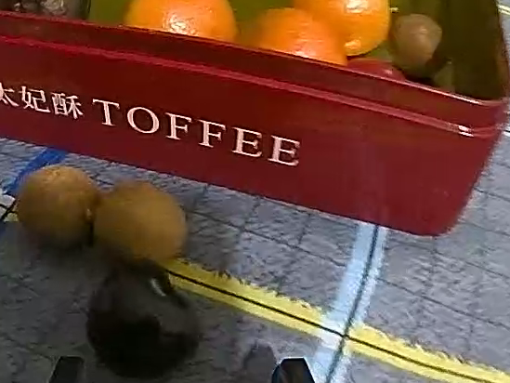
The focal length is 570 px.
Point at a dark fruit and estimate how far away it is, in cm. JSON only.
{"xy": [139, 324], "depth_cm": 12.6}
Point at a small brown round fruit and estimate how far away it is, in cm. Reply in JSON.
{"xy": [139, 223], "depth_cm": 14.0}
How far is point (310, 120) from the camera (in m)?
0.144
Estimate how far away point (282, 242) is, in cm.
16.0
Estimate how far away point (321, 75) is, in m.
0.134
